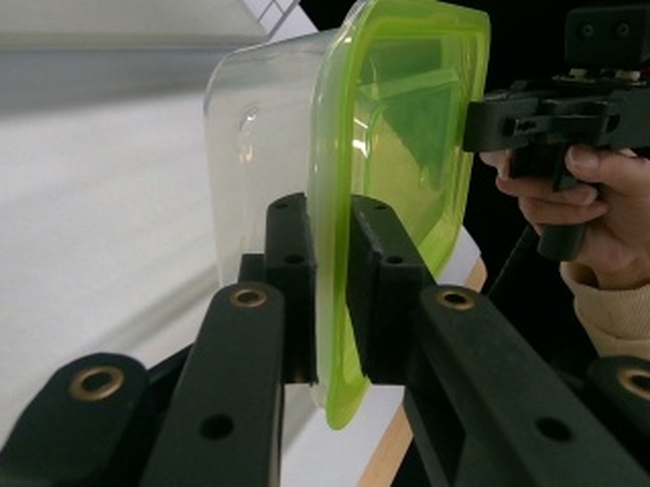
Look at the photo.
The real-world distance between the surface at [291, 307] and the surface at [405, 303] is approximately 2.1 cm.
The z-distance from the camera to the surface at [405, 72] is 17.8 cm.
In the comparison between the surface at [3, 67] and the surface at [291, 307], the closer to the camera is the surface at [291, 307].
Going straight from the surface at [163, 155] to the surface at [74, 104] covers 5.6 cm.
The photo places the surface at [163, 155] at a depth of 27.2 cm.
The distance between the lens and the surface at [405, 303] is 8.4 cm.
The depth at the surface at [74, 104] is 24.2 cm.
